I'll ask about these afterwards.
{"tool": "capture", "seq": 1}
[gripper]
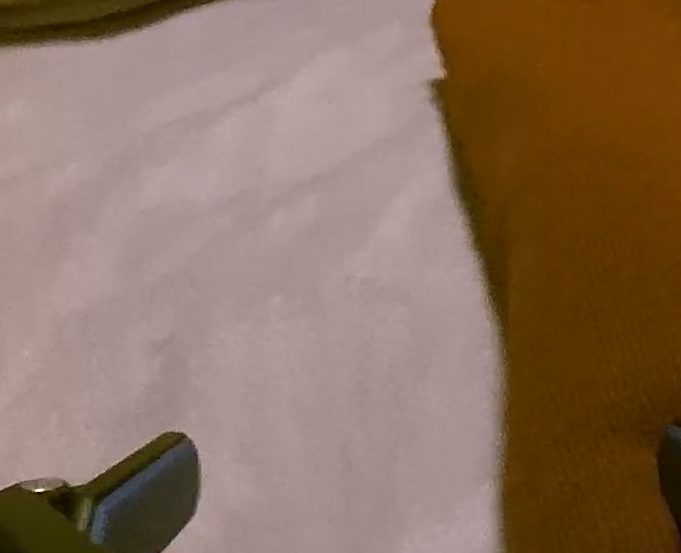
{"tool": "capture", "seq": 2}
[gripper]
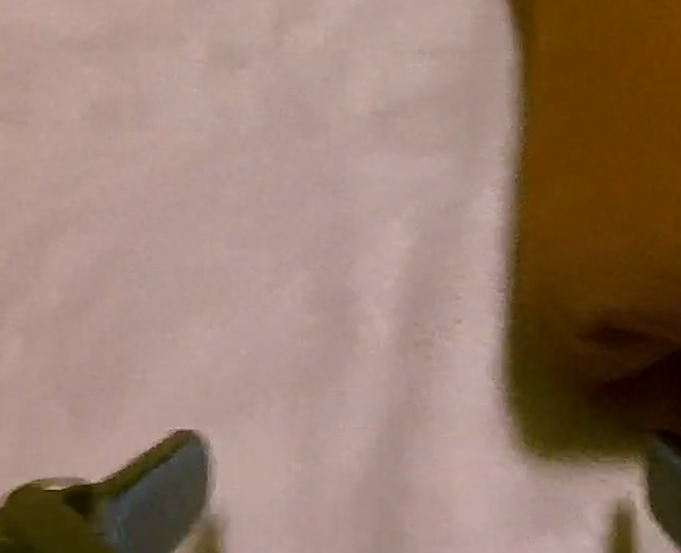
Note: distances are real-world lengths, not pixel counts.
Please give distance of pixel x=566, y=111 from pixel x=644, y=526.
0.100m

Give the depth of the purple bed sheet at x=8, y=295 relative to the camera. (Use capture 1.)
0.264m

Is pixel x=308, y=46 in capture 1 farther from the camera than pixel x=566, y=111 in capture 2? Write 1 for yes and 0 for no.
1

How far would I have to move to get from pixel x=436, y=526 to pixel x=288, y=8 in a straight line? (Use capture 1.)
0.310m

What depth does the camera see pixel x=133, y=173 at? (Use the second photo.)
0.243m

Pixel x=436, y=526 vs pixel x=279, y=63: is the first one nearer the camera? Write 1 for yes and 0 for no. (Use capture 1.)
1

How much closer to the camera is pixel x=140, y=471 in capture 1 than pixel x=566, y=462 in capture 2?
0.059m

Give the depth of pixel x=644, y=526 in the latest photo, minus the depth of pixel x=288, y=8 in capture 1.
-0.242m

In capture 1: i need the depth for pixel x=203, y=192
0.296m

